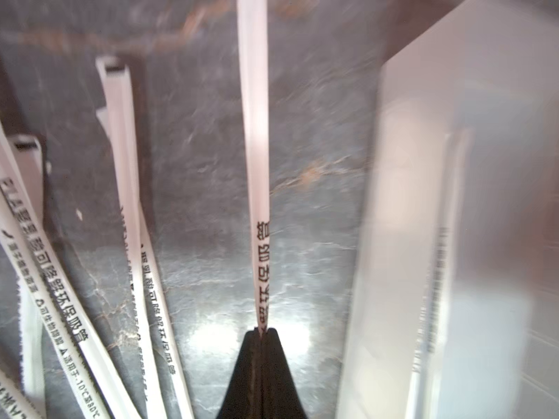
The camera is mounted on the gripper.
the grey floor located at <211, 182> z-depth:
0.146 m
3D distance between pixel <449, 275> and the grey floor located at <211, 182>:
0.193 m
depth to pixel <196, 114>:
0.140 m
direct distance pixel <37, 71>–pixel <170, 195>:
0.093 m
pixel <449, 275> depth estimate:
0.195 m
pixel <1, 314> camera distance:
0.120 m
